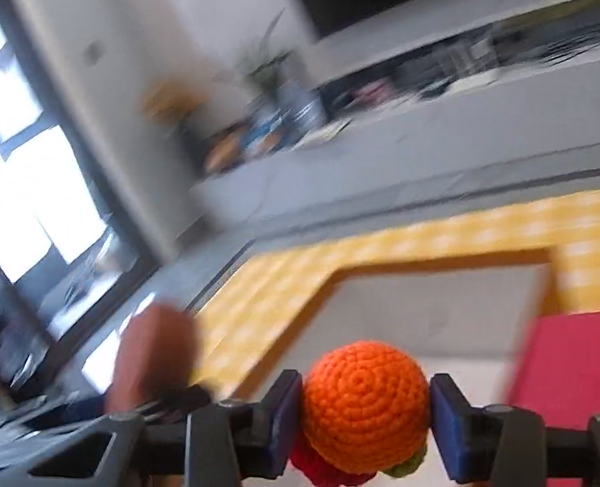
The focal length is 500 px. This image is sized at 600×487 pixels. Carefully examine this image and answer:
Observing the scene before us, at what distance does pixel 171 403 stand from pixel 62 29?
2.893m

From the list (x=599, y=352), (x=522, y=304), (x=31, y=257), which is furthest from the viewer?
(x=31, y=257)

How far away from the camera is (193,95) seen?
2.695m

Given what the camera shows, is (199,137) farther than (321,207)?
Yes

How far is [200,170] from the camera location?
2774mm

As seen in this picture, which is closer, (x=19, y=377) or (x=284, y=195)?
(x=19, y=377)

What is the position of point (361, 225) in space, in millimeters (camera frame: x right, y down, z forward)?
(233, -68, 1912)

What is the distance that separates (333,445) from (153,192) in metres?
2.897

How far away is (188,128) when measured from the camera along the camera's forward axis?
2743 millimetres

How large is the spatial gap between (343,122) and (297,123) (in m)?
0.257

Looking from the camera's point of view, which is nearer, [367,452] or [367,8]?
[367,452]

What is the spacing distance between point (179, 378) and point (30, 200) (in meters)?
3.000

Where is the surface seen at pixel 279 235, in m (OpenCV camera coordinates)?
(-0.094, -0.035, 2.288)

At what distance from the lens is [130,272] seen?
2.874 m

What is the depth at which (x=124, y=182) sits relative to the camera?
2.737 metres

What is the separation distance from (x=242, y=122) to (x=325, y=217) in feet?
2.732

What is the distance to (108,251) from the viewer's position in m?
3.296

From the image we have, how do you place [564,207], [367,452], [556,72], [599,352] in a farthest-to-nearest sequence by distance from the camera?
[556,72] > [564,207] > [599,352] > [367,452]

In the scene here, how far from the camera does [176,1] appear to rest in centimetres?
241.4

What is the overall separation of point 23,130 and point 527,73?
2.720m

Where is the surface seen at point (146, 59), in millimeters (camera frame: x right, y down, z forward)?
(-939, -1095, 2776)

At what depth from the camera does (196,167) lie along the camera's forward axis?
2.771 meters

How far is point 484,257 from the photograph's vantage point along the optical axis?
0.359m
